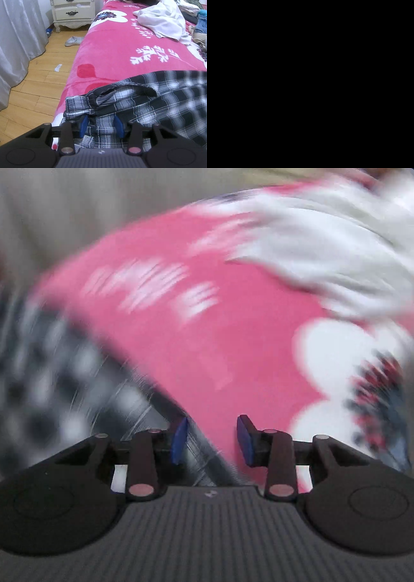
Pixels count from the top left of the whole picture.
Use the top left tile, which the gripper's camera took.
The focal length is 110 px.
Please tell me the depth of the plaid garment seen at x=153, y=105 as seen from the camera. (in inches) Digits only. 6.8
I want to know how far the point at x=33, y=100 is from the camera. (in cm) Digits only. 75.1
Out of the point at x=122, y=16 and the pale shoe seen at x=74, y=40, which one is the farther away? pale shoe seen at x=74, y=40
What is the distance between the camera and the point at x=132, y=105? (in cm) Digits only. 16.9
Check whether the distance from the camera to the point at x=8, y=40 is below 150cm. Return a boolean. True
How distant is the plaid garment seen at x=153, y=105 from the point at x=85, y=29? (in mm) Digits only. 1398
